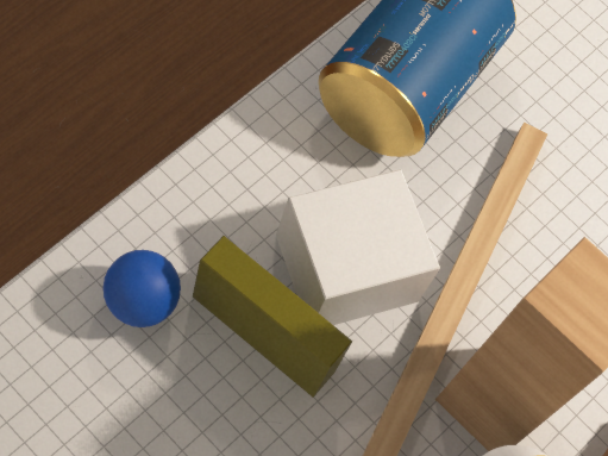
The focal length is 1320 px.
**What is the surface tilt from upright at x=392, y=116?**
0 degrees

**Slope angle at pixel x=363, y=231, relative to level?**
0 degrees

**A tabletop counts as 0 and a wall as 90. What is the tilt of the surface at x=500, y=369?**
90 degrees

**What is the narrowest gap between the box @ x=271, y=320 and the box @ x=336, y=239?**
1 cm

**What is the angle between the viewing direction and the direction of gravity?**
25 degrees

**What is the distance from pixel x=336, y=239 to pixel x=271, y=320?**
6 cm

